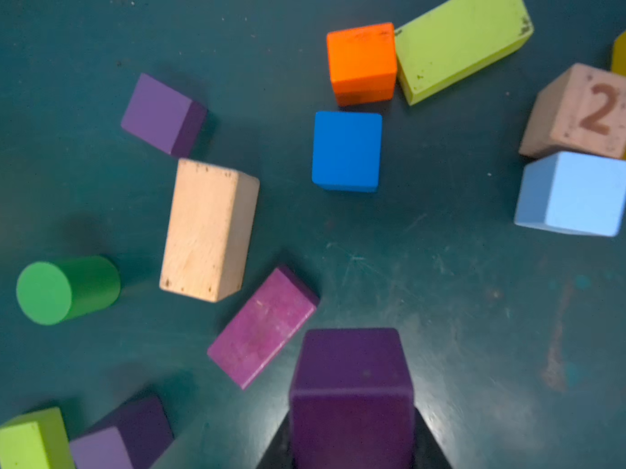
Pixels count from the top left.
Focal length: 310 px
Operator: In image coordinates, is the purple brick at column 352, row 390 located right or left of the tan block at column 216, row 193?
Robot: right
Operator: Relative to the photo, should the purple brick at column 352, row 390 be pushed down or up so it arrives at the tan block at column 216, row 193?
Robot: up
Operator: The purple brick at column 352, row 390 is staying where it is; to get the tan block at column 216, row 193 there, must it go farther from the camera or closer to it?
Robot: closer
